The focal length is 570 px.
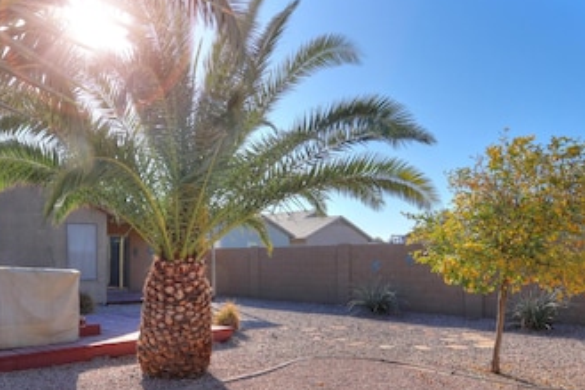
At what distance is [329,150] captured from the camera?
7364 millimetres

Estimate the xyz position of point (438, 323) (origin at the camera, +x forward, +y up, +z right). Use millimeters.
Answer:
(14301, -3163, 3478)

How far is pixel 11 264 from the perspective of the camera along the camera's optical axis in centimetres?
1424

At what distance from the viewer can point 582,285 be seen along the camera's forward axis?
784 cm

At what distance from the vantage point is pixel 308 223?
3879 centimetres

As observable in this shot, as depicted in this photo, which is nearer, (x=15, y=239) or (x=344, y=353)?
(x=344, y=353)

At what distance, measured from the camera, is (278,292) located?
20.1 m

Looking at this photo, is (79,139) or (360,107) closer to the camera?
(79,139)

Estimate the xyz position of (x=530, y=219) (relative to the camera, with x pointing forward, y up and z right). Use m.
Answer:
(7.72, -0.35, 2.95)

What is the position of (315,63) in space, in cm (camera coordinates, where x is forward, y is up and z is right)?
(712, 155, 23)

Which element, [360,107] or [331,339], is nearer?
[360,107]

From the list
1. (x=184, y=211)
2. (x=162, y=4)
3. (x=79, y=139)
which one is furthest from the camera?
(x=184, y=211)

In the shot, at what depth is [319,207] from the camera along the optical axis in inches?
310

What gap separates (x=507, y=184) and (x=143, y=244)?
15.8 metres

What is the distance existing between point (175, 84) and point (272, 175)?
66.7 inches

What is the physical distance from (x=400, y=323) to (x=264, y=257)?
7.59m

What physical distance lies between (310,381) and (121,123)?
3973mm

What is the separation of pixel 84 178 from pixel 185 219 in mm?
1531

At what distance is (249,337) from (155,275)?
177 inches

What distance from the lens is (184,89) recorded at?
22.0ft

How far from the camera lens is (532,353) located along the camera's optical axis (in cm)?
1004

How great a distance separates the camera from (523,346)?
35.4ft

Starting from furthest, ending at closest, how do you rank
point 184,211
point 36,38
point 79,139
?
point 184,211
point 79,139
point 36,38
